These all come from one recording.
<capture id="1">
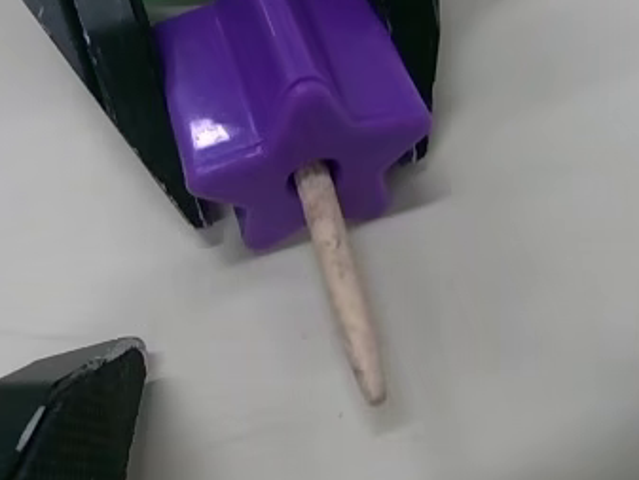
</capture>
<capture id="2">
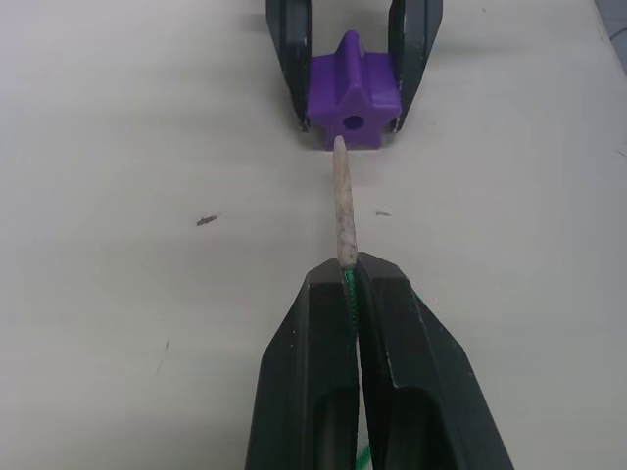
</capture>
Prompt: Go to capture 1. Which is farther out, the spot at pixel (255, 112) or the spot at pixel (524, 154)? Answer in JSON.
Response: {"result": "spot at pixel (524, 154)"}

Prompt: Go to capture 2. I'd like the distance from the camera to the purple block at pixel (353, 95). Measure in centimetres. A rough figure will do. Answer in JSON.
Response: {"result_cm": 13}

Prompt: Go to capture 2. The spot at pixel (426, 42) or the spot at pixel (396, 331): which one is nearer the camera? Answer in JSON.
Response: {"result": "spot at pixel (396, 331)"}

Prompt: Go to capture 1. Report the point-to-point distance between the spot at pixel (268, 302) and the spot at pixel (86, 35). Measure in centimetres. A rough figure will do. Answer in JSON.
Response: {"result_cm": 4}

